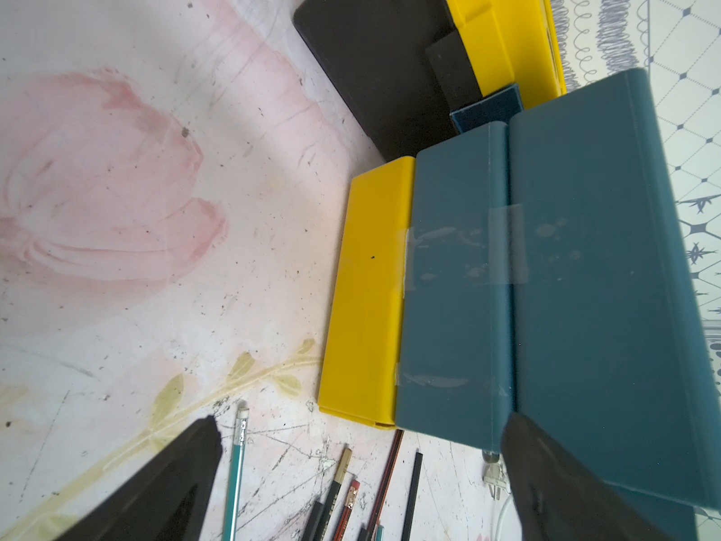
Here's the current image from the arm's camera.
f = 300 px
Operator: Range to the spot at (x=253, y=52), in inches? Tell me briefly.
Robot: The depth of the spot at (x=253, y=52) is 9.4 in.
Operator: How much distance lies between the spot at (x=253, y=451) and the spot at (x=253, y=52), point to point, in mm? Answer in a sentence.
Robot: The actual distance between the spot at (x=253, y=451) and the spot at (x=253, y=52) is close to 281 mm.
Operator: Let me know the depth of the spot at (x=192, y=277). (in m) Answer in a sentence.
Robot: Relative to the camera, the spot at (x=192, y=277) sits at a depth of 0.190 m.
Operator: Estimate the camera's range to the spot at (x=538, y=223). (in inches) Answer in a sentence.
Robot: In camera coordinates, the spot at (x=538, y=223) has a depth of 7.1 in.
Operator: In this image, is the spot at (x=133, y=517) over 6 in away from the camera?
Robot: no
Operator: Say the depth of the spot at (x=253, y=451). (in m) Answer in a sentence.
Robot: The spot at (x=253, y=451) appears at a camera distance of 0.210 m.
